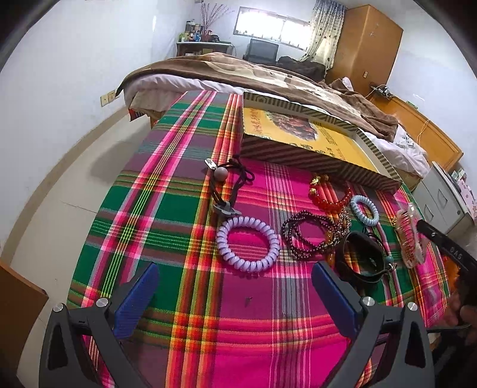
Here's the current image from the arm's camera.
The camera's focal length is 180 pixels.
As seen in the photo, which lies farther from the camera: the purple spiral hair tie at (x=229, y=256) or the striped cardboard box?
the striped cardboard box

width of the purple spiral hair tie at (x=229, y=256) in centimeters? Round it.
5 cm

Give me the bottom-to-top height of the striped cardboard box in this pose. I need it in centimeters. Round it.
3 cm

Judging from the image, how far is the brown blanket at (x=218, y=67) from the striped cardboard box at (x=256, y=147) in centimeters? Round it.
90 cm

